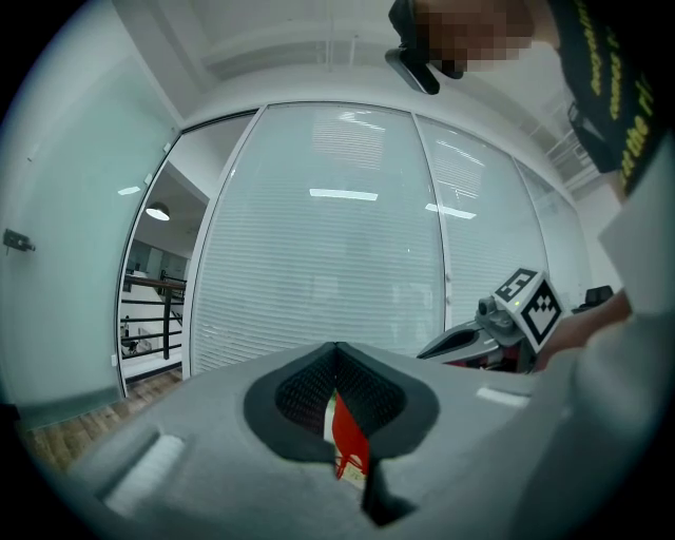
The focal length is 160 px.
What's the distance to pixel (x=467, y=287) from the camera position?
~584 millimeters
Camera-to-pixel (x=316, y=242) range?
~609 millimeters
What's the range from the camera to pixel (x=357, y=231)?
~622 millimeters
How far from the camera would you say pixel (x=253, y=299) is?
~562 millimeters
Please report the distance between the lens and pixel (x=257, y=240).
~605 millimeters
